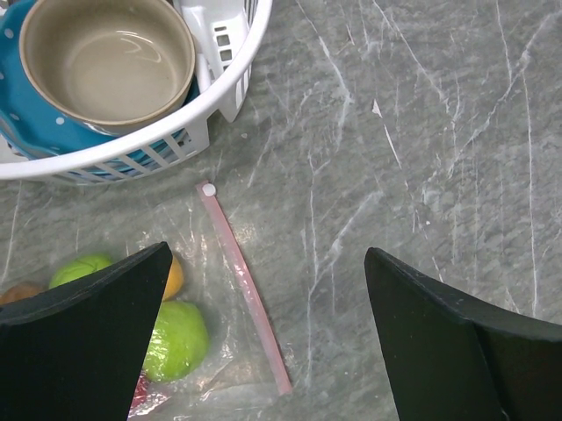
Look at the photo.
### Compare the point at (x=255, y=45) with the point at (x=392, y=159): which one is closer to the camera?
The point at (x=255, y=45)

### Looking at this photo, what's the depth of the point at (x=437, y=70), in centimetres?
46.5 cm

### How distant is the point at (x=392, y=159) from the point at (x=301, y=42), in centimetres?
19.8 cm

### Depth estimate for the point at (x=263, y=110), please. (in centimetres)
44.2 cm

